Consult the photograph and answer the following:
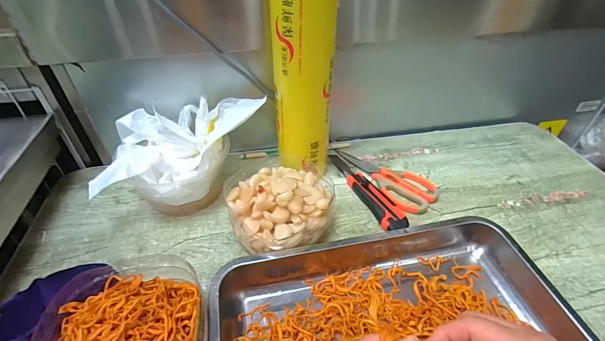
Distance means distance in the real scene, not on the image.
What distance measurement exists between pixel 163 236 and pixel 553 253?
576mm

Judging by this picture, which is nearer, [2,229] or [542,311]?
[542,311]

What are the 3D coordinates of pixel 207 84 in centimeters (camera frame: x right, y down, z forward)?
(-17.4, -15.6, 57.1)

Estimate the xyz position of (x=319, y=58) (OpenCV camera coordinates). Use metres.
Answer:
(0.023, -0.153, 0.430)

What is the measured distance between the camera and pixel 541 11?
1.246 meters

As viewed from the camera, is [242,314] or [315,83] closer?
[242,314]

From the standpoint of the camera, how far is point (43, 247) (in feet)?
1.489

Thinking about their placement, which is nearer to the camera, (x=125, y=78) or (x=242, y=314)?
(x=242, y=314)

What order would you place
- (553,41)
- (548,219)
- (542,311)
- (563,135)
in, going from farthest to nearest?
(563,135)
(553,41)
(548,219)
(542,311)

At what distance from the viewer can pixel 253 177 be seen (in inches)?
18.41

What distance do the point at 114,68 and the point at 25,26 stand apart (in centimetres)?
10.6

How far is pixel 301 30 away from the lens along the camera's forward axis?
0.392m

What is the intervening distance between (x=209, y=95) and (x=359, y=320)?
446 mm

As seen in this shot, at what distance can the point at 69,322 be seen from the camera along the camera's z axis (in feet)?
0.912

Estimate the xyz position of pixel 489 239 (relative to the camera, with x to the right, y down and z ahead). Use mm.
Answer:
(256, 94, 430)

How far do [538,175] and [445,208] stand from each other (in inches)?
8.73

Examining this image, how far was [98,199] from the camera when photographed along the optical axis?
0.528m

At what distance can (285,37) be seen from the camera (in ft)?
1.320

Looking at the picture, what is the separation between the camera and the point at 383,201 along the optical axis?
1.671 ft

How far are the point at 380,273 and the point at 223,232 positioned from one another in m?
0.236

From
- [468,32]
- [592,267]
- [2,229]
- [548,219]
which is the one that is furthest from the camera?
[468,32]

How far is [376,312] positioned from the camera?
14.81 inches

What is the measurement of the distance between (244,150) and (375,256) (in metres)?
0.335
